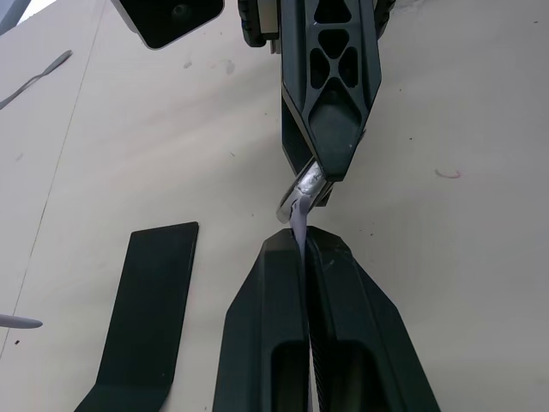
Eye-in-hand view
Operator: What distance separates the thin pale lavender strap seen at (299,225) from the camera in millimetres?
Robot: 91
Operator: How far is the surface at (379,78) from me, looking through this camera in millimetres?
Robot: 94
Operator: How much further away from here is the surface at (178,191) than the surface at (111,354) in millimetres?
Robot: 44
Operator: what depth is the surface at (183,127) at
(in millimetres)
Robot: 278
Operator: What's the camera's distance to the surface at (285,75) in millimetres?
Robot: 93
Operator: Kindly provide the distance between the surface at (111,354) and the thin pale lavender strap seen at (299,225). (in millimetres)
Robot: 175
